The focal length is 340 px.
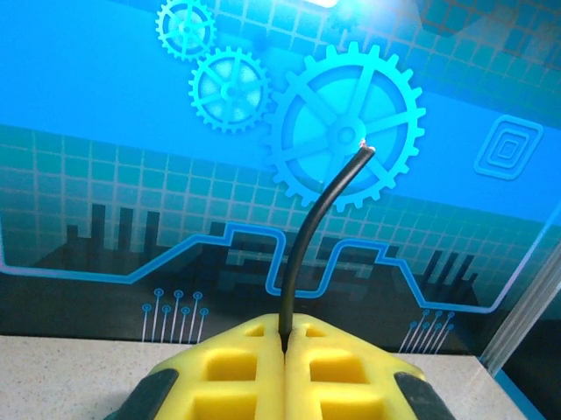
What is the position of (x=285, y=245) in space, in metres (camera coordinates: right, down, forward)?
(0.009, 0.069, 0.657)

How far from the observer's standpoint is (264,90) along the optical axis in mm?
524

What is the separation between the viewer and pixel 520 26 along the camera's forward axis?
54.9 cm

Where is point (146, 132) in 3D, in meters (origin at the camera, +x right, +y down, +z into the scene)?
(-0.204, -0.118, 0.520)

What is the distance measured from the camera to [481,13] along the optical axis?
0.529 m

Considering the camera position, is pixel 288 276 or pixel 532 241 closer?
pixel 288 276

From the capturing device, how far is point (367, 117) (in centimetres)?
57.3

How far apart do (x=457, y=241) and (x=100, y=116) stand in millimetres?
717

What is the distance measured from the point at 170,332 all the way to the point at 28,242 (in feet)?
1.003

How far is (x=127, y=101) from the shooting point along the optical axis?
0.495 metres

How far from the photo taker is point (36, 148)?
500mm

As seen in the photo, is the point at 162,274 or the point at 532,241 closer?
the point at 162,274

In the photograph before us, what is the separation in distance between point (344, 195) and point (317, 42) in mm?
265

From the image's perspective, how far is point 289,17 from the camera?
0.484 meters

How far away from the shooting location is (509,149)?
64.9 centimetres

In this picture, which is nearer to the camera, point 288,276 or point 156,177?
point 288,276

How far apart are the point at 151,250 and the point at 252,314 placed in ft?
0.824
